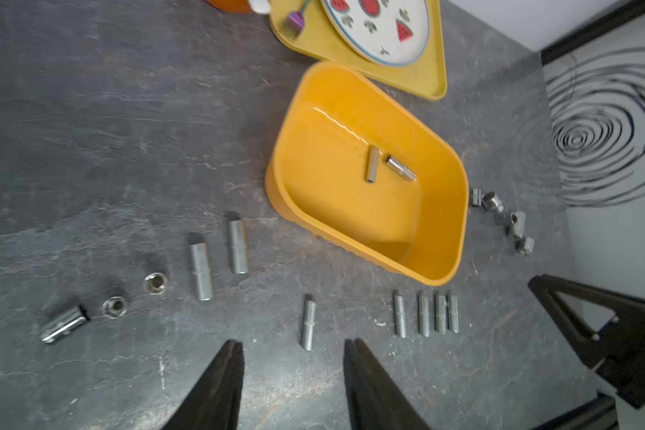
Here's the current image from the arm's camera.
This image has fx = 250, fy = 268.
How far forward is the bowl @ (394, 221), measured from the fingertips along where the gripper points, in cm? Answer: Roughly 23.3cm.
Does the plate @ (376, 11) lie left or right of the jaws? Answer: For the plate @ (376, 11), it's right.
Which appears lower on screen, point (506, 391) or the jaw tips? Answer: Point (506, 391) is lower in the photo.
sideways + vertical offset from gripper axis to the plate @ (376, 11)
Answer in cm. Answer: The gripper should go 12.4cm right and 16.2cm up.
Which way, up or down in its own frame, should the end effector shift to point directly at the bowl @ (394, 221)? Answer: Move the gripper down.
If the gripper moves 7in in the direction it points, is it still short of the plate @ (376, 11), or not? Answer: yes
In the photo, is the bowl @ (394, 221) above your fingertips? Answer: Yes.
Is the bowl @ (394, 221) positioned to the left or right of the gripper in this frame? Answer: Hmm, right.
